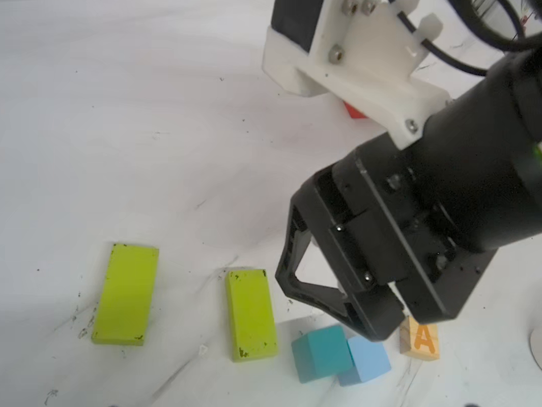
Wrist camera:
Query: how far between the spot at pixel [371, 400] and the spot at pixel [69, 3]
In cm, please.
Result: 43.2 cm
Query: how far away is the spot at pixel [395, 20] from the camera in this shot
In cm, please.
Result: 14.4 cm
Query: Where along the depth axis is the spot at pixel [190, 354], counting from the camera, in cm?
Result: 23.2 cm
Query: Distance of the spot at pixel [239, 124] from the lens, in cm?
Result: 35.2 cm
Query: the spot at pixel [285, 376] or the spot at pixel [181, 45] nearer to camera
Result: The spot at pixel [285, 376]
